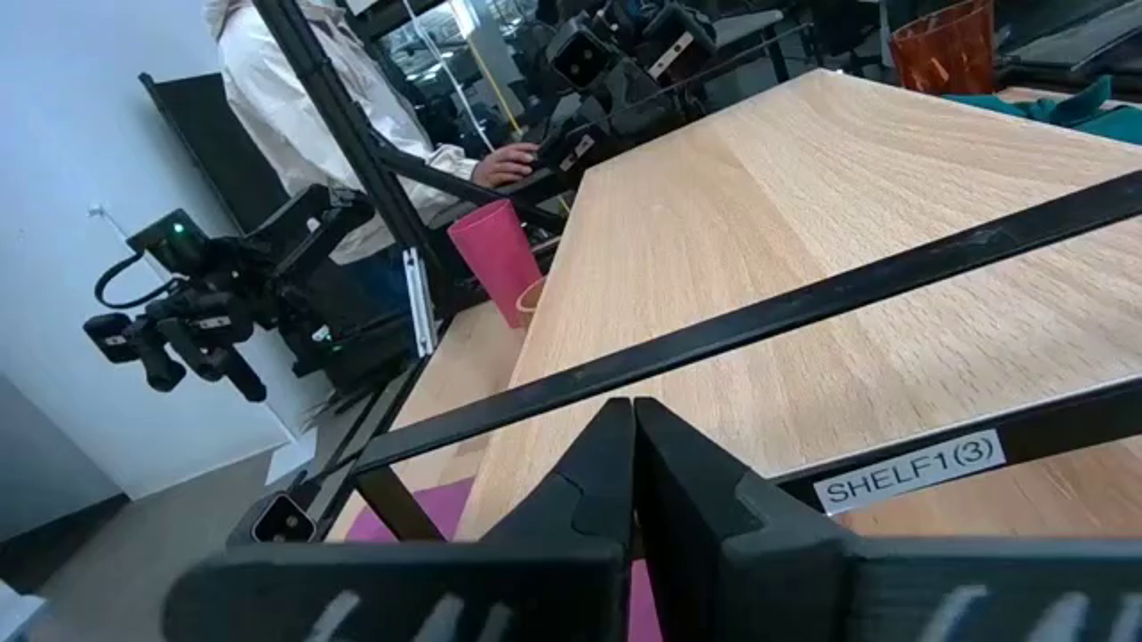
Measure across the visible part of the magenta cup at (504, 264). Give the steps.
Actual size ≈ 6.6 cm
Opposite edges: (478, 279), (529, 250)
Apparent size = √((529 - 478)² + (279 - 250)²) = 59 px
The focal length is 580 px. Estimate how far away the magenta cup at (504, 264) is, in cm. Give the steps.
Distance from the camera = focal length × actual size / apparent size = 580 × 6.6 / 59 = 64.9 cm
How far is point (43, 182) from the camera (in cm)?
243.5
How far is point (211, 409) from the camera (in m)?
3.111
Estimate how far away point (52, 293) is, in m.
2.656
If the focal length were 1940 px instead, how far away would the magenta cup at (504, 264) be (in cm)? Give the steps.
Distance from the camera = focal length × actual size / apparent size = 1940 × 6.6 / 59 = 217.0 cm
